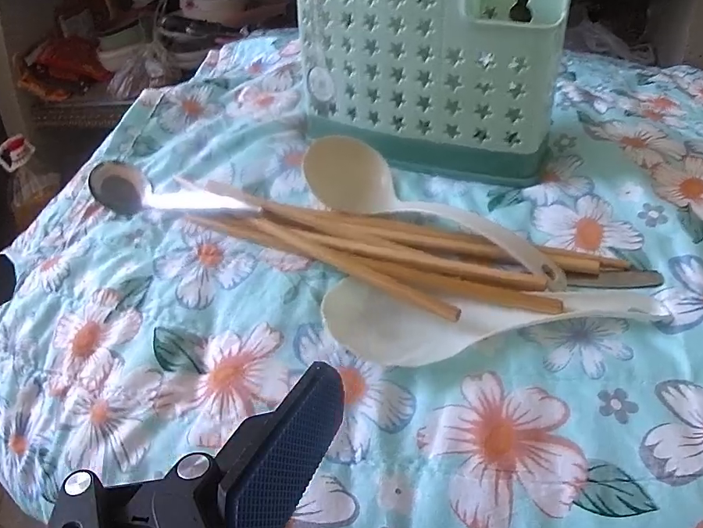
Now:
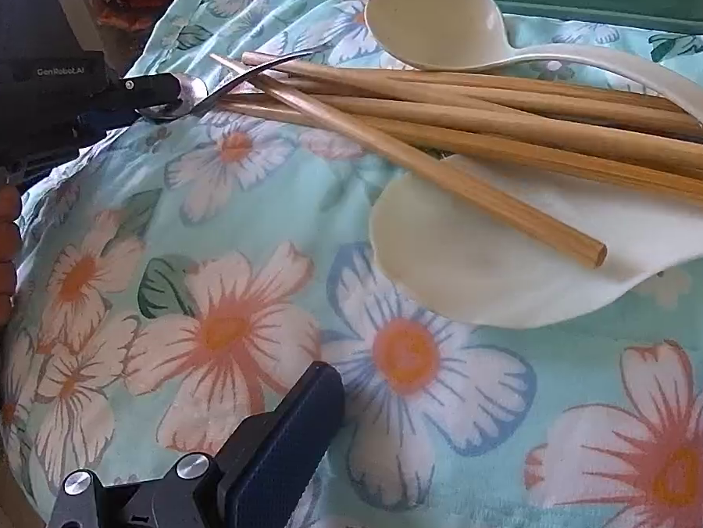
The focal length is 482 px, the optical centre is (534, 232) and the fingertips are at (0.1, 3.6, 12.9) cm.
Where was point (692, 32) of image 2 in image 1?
[517, 186]
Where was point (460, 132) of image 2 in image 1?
[368, 258]
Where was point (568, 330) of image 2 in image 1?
[434, 370]
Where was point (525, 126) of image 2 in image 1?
[406, 258]
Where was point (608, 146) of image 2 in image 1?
[454, 271]
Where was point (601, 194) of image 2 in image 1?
[454, 293]
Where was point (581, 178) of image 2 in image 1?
[442, 285]
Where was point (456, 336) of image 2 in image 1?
[375, 374]
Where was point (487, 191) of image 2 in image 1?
[391, 284]
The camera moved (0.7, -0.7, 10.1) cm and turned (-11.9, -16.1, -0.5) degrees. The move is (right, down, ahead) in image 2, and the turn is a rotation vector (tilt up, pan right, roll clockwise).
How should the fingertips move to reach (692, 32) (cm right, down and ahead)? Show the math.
Match in image 1: (517, 186)
Lens distortion: too large to triangulate
Estimated depth ≈ 18.4 cm
Right of the camera ≈ 6.7 cm
Down from the camera ≈ -8.5 cm
Offset = (right, down, depth) - fingertips = (6.7, -8.5, 18.4) - (0.1, 3.6, 12.9) = (6.6, -12.1, 5.5) cm
Between the fingers? no
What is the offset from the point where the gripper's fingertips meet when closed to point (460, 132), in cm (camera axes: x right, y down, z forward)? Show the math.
Match in image 1: (368, 258)
Lens distortion: too large to triangulate
Estimated depth ≈ 14.6 cm
Right of the camera = (x - centre x) * depth / focal length = (460 - 534) * 14.6 / 482 = -2.2 cm
Down from the camera = (y - centre y) * depth / focal length = (132 - 232) * 14.6 / 482 = -3.0 cm
Offset = (right, down, depth) - fingertips = (-2.2, -3.0, 14.6) - (0.1, 3.6, 12.9) = (-2.3, -6.6, 1.7) cm
Between the fingers? no
